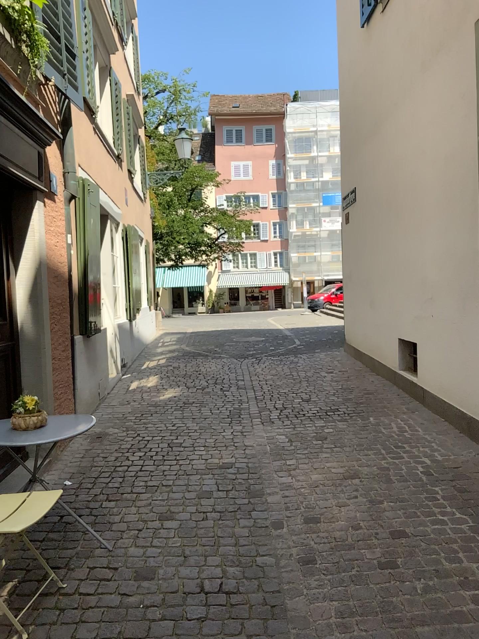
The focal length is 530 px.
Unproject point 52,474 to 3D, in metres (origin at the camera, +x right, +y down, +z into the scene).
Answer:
(-1.31, 1.09, 3.72)

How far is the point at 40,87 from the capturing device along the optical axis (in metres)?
4.14

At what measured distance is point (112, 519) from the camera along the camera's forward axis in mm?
3090

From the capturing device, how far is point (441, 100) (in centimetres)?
449

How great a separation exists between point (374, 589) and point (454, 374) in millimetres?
2611

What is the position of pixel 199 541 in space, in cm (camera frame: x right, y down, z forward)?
(-22, 119, 285)

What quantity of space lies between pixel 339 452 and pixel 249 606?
1938 mm

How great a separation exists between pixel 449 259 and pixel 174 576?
3.42m

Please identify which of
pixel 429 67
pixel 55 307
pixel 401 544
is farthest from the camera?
pixel 429 67

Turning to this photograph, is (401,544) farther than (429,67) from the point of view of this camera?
No

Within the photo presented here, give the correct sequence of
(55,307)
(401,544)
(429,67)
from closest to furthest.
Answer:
(401,544)
(55,307)
(429,67)

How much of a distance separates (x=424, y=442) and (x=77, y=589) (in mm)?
2796

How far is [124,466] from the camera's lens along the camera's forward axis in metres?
3.92

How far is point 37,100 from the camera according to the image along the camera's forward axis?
408cm

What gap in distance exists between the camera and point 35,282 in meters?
4.07

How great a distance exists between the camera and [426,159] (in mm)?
4848

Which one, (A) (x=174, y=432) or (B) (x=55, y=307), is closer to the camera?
(B) (x=55, y=307)

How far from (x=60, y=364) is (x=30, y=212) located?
1.22 metres

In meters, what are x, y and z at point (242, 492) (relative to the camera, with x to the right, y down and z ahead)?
(0.01, 1.13, 3.46)

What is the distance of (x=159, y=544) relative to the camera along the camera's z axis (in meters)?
2.82

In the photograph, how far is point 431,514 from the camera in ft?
9.89

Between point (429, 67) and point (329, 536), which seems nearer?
point (329, 536)

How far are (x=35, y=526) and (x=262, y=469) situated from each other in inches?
62.5
